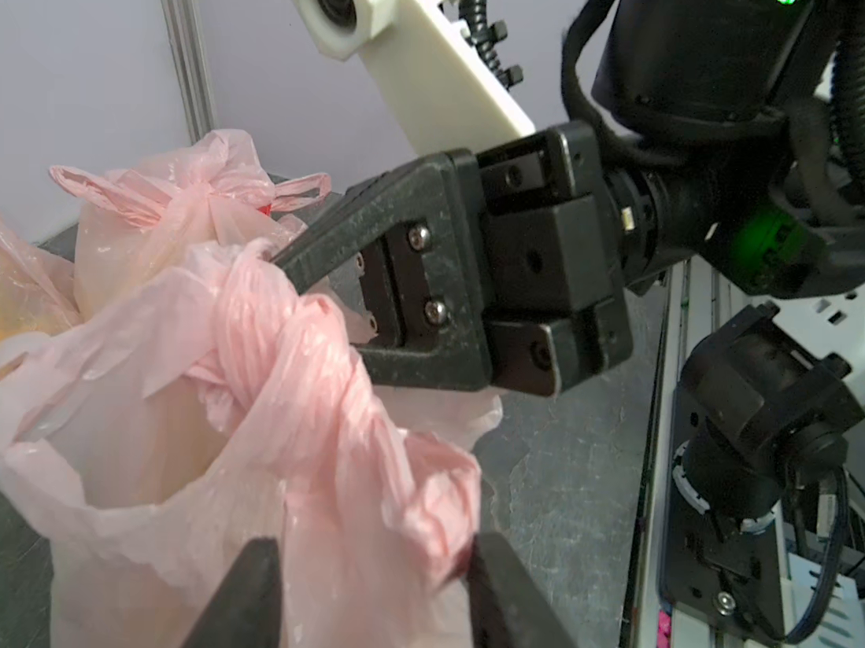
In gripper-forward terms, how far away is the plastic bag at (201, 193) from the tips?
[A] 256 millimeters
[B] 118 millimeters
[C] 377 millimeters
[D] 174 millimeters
[C] 377 millimeters

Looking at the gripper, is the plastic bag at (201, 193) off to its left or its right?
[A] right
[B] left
[B] left

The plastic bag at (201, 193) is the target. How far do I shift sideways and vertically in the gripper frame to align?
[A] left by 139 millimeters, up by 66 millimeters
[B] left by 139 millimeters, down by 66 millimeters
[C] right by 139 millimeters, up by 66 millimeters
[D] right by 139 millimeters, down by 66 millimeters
[B] left by 139 millimeters, down by 66 millimeters

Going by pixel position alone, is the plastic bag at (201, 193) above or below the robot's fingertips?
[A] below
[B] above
[B] above

